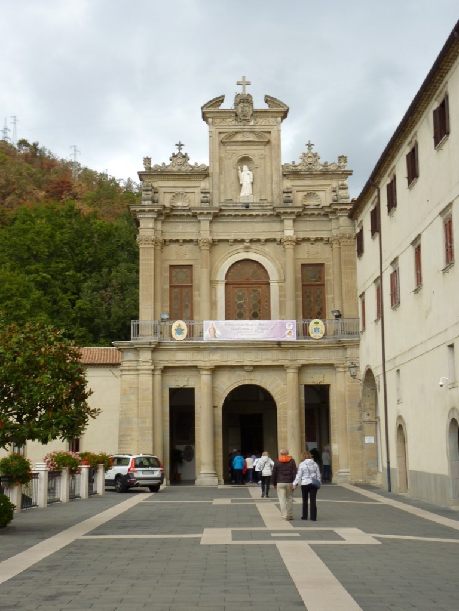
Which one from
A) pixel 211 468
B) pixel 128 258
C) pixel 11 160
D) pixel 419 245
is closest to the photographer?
pixel 419 245

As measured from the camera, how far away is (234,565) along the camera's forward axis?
11953mm

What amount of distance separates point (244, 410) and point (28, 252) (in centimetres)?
2254

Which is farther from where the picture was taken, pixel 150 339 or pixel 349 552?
pixel 150 339

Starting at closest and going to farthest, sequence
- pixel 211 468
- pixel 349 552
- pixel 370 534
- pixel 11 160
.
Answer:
1. pixel 349 552
2. pixel 370 534
3. pixel 211 468
4. pixel 11 160

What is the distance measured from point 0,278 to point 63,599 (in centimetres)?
4417

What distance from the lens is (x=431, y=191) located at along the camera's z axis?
931 inches

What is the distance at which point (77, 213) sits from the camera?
61.3 metres

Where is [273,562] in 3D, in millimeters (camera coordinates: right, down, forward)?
(655, 3838, 12219)

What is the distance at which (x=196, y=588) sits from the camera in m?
10.1

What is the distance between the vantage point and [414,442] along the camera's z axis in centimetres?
2620

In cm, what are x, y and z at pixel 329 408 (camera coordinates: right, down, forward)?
(484, 501, 3981)

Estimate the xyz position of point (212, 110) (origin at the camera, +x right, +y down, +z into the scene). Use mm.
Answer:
(-806, -9268, 38781)

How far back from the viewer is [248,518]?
65.1 ft

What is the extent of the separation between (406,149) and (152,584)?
19.4 metres

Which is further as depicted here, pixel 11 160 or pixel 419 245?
pixel 11 160

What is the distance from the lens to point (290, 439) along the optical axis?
3559 cm

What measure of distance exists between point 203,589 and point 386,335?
69.3 feet

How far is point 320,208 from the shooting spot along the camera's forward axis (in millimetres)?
38156

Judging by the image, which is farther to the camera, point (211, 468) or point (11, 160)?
point (11, 160)

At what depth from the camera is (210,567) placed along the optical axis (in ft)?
38.6

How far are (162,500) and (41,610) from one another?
59.0ft

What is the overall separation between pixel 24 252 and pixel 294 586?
163ft
